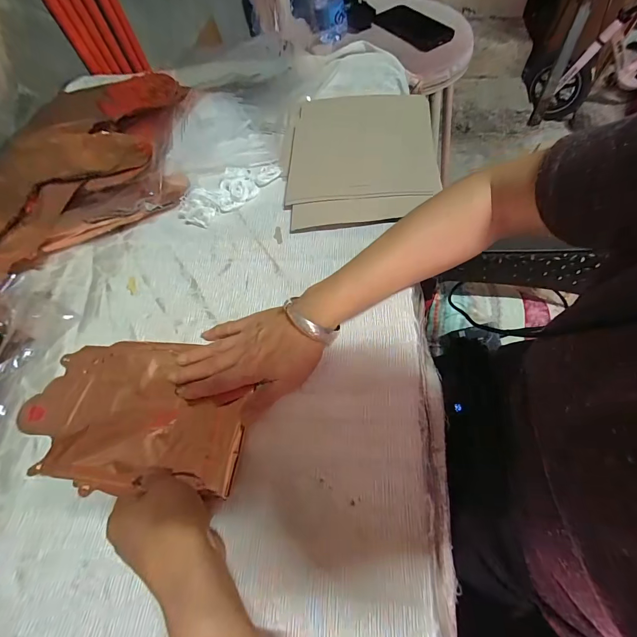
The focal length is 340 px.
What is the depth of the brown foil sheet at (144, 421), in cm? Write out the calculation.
Edges: (17, 421), (243, 421)
Real size parallel to the image plane: about 22.2 cm
Size in the image = 243 - 17 = 226 px
Distance = focal length * real size / size in the image = 340 * 22.2 / 226 = 33.4 cm
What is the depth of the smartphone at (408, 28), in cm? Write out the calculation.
Edges: (380, 12), (446, 44)
Real size parallel to the image plane: about 14.4 cm
Size in the image = sqrt((446 - 380)^2 + (44 - 12)^2) = 73 px
Distance = focal length * real size / size in the image = 340 * 14.4 / 73 = 67.1 cm
